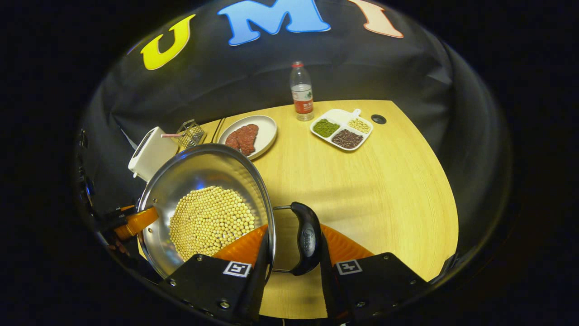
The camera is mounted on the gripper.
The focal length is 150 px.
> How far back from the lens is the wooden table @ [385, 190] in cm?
26.4
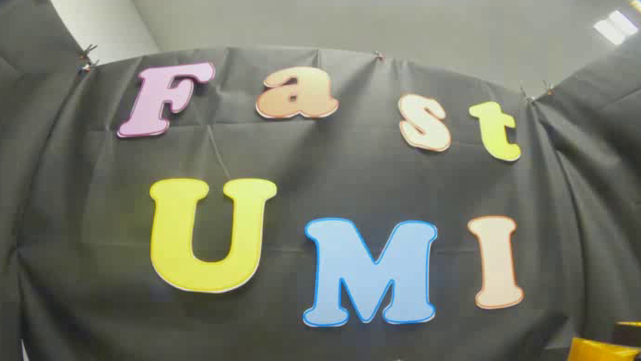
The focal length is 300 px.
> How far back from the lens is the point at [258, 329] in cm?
63.8
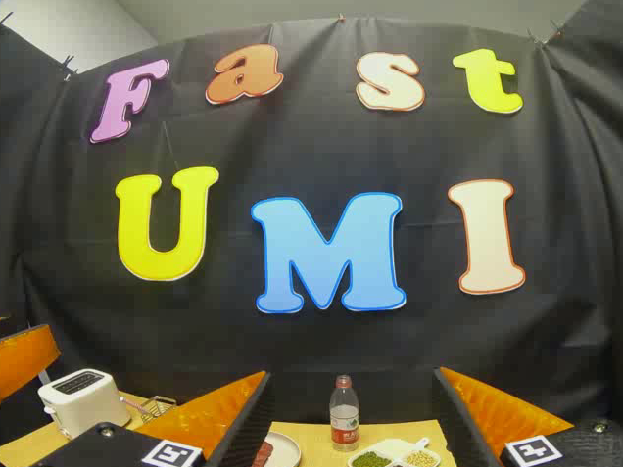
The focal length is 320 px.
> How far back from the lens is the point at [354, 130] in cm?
71.7
